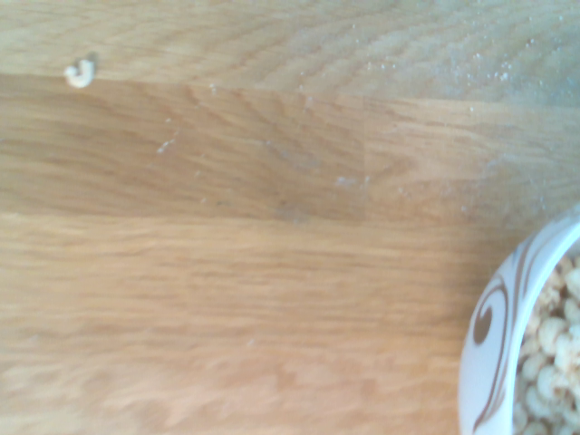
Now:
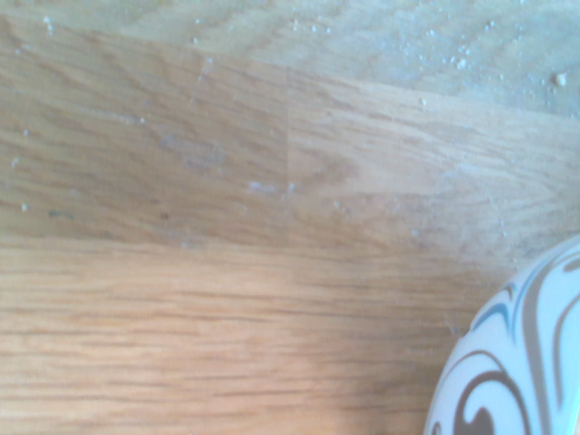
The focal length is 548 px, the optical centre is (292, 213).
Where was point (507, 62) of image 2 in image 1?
[546, 70]
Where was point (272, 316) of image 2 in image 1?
[355, 267]
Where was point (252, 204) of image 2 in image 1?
[340, 192]
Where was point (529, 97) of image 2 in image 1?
[568, 97]
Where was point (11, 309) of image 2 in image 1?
[198, 260]
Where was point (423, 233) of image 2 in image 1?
[471, 208]
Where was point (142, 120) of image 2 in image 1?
[268, 142]
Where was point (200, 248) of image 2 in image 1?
[306, 223]
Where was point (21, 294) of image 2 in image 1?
[203, 251]
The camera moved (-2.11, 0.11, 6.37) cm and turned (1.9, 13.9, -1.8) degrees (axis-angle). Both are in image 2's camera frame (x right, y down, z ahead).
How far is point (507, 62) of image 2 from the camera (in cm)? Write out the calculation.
In image 1: (546, 70)
Lens distortion: small
Corrected for the turn = (546, 70) rotated by (-1.9, -13.9, 1.8) degrees = (401, 105)
Disparity in x = 401 − 507 = -106 px
Pixels from centre = 401 − 292 = 109 px
Depth = (focal length × move right − pixels from centre × move ahead) ÷ disparity = (548 × (-2.11) − 109 × 6.37) ÷ (-106) = (-1156.28 − 694.33) ÷ (-106) = -1850.61 ÷ (-106) = 17.5 cm
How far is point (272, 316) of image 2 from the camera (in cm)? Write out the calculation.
In image 1: (355, 267)
Lens distortion: small
Corrected for the turn = (355, 267) rotated by (-1.9, -13.9, 1.8) degrees = (219, 285)
Disparity in x = 219 − 272 = -53 px
Pixels from centre = 219 − 292 = -73 px
Depth = (focal length × move right − pixels from centre × move ahead) ÷ disparity = (548 × (-2.11) − (-73) × 6.37) ÷ (-53) = (-1156.28 − (-465.01)) ÷ (-53) = -691.27 ÷ (-53) = 13.0 cm
